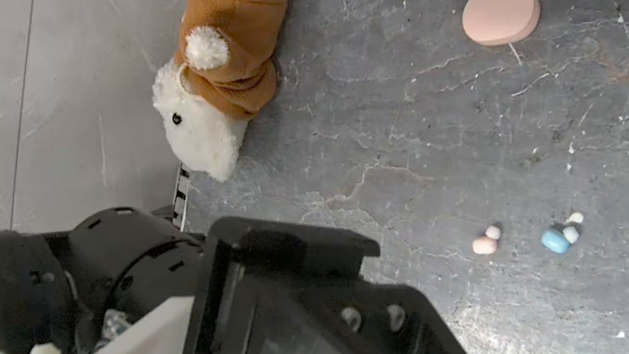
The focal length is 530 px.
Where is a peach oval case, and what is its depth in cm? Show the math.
Location: (499, 12)
Edge pixels: (462, 22), (540, 6)
Size in the image = sqrt((540 - 462)^2 + (22 - 6)^2) = 80 px
Real size ≈ 6.2 cm
Depth = focal length * real size / size in the image = 530 * 6.2 / 80 = 41.1 cm
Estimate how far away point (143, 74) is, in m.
0.70
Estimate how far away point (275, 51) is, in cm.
60.3
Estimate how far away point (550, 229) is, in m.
0.42
